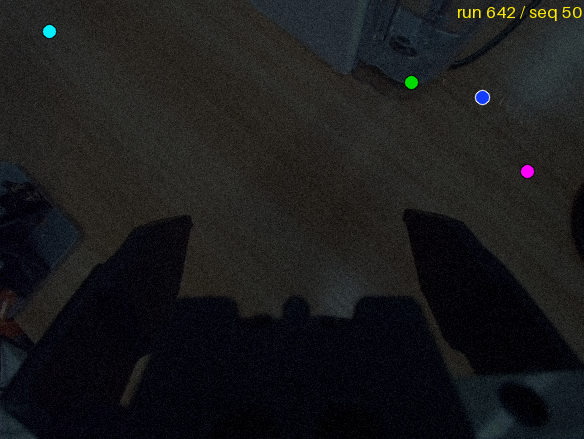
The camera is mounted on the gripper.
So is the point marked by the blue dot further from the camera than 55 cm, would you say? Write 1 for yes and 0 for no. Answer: 0
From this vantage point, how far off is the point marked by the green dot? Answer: roughly 23.9 cm
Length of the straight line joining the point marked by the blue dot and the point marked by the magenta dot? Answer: roughly 7.7 cm
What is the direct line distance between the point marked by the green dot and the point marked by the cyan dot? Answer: roughly 36.8 cm
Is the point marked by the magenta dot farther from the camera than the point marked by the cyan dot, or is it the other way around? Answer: the point marked by the cyan dot
